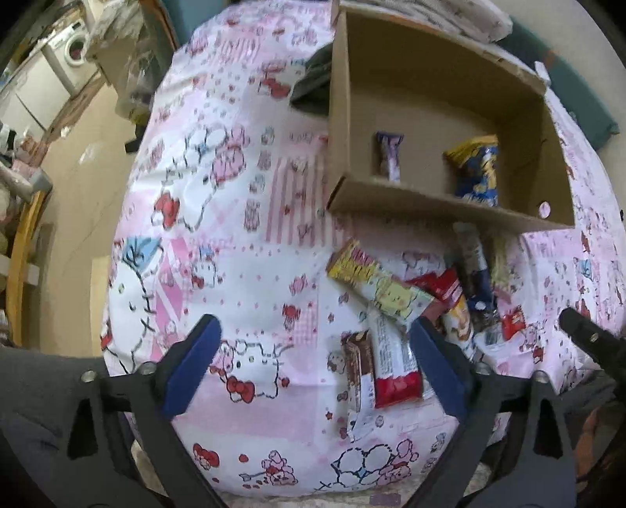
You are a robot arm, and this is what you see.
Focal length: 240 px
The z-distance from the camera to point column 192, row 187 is 22 centimeters.
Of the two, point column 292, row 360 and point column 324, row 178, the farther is point column 324, row 178.
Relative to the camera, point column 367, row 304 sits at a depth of 20 centimeters.
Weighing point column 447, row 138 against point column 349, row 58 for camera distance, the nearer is point column 349, row 58.
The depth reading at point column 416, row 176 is 23 centimeters.
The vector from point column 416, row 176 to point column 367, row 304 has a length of 14 centimeters.
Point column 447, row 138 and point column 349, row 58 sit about 15 centimeters from each other.
